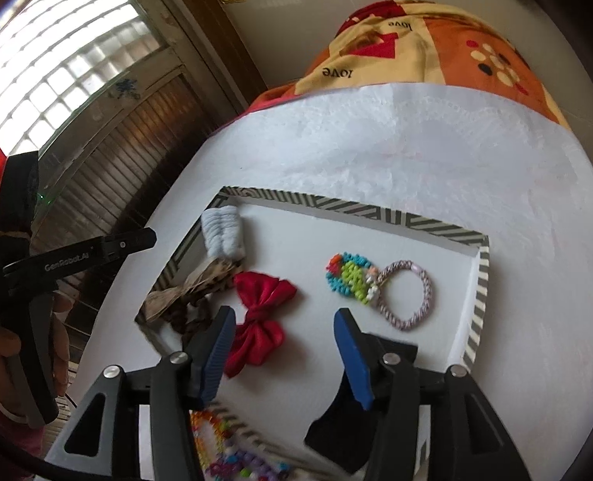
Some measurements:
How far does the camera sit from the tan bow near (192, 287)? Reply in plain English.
Its depth is about 240 mm.

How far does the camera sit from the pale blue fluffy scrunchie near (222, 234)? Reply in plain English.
Its depth is about 269 mm.

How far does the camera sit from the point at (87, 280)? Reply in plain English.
Its depth is about 386 mm.

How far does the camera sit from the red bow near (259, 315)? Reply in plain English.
Its depth is about 207 mm.

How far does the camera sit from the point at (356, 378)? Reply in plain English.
Its depth is about 77 mm.

